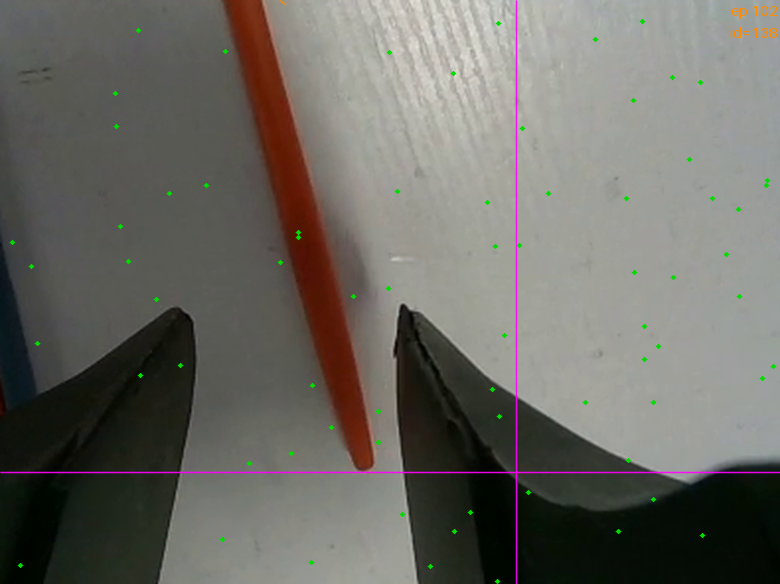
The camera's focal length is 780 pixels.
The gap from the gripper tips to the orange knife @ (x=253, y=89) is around 4.6 cm.
